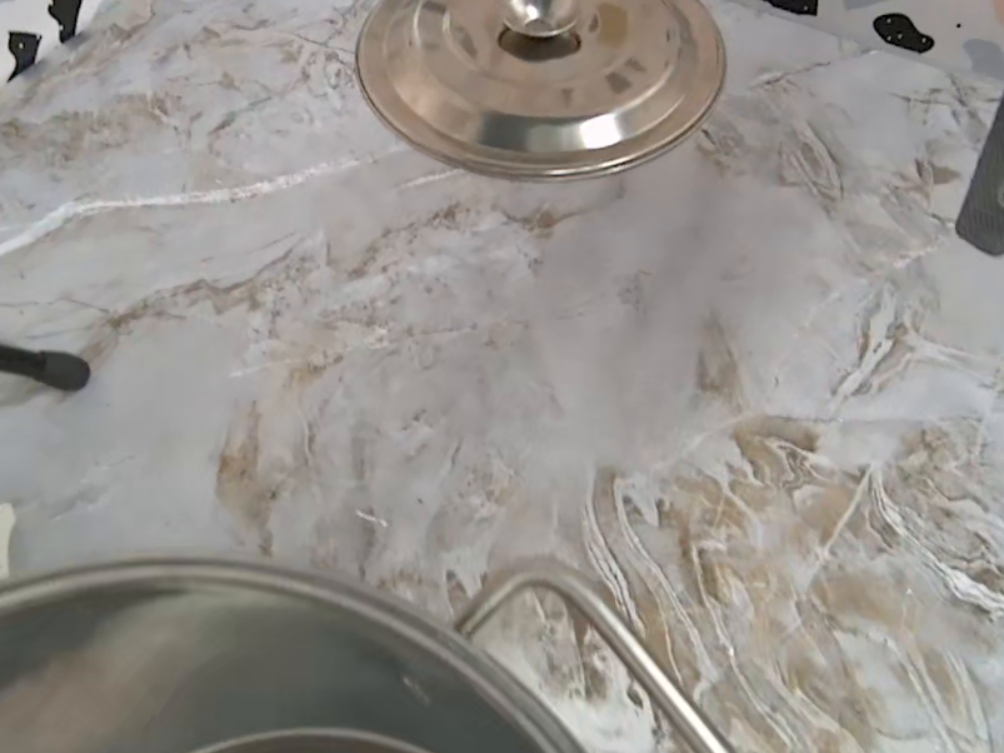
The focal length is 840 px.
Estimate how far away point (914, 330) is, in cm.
48.5
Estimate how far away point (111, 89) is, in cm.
57.9
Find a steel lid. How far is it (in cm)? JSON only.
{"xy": [534, 58], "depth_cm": 58.5}
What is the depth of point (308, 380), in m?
0.454
